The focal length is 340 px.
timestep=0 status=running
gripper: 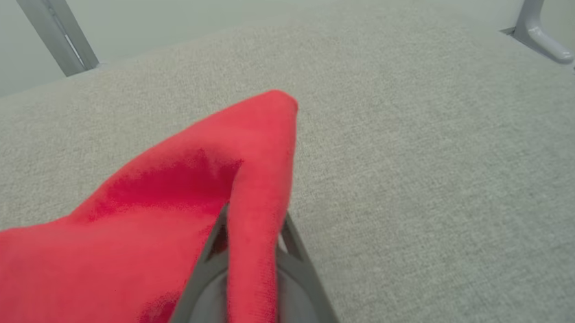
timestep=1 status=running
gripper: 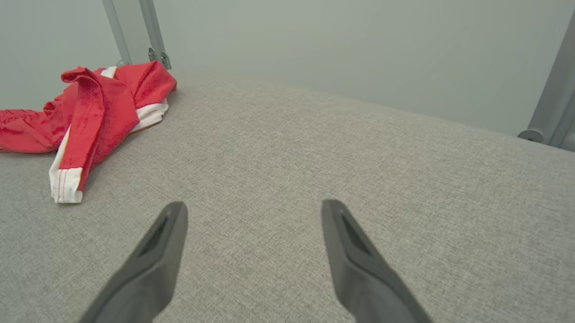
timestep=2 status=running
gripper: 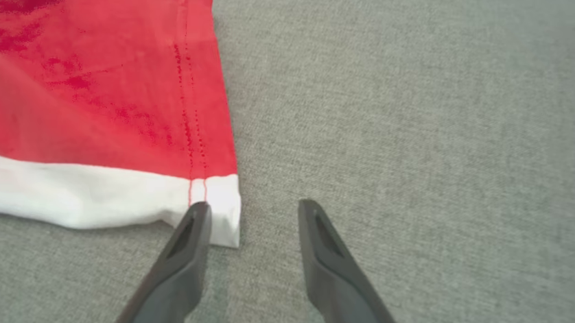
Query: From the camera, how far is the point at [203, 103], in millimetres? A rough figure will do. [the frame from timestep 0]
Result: 258 mm.
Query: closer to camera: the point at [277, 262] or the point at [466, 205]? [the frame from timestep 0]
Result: The point at [277, 262].
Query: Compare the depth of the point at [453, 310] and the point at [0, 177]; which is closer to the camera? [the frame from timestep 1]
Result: The point at [453, 310].
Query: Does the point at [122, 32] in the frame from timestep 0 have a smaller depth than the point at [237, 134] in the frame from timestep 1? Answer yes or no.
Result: No.
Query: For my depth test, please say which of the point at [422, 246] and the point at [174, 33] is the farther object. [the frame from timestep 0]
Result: The point at [174, 33].
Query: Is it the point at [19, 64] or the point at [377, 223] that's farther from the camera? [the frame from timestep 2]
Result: The point at [19, 64].
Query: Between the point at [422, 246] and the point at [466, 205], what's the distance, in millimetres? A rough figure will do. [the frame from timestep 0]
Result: 36 mm.
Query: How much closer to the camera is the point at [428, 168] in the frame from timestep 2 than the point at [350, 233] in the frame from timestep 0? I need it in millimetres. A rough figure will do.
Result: 40 mm.
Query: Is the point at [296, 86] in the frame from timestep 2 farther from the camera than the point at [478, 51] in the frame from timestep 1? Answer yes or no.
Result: No.
